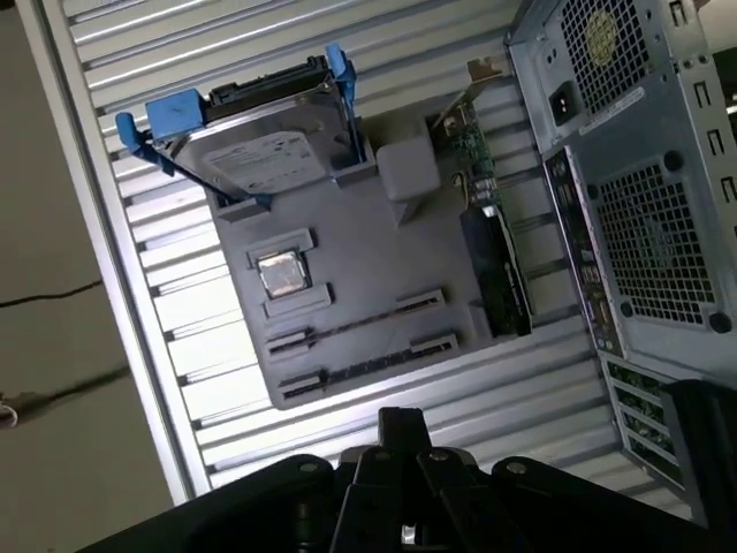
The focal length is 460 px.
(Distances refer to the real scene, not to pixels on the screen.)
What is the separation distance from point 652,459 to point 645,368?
0.257 ft

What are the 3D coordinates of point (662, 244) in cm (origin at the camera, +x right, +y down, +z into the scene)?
(15.9, -2.0, 24.5)

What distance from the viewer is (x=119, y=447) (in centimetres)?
119.6

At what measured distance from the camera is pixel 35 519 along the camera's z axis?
1214 mm

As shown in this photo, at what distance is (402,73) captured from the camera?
0.372m

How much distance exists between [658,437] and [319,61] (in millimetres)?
319

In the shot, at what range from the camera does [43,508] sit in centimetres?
121.2

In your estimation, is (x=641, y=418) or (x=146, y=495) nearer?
(x=641, y=418)

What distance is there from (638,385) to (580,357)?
0.062 m

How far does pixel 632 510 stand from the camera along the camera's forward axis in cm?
8.8

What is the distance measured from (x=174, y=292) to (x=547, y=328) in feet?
1.024

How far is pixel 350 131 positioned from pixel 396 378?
0.200 m

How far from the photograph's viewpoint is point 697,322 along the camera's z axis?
0.767 ft

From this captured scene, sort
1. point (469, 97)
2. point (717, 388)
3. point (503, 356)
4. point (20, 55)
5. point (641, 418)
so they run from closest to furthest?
point (717, 388), point (469, 97), point (641, 418), point (503, 356), point (20, 55)

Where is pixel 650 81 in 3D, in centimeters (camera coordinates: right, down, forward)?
(13.6, -9.7, 21.7)

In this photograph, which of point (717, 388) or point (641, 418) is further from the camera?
point (641, 418)

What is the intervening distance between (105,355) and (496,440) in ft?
3.760

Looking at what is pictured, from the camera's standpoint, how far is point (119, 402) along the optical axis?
1.191 meters

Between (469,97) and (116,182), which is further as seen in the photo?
(116,182)

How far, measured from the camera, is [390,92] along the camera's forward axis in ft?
1.221

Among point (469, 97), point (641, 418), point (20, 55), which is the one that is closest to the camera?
point (469, 97)

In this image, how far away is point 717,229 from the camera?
202 mm

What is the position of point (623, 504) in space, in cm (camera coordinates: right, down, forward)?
(5.1, 4.5, 9.1)
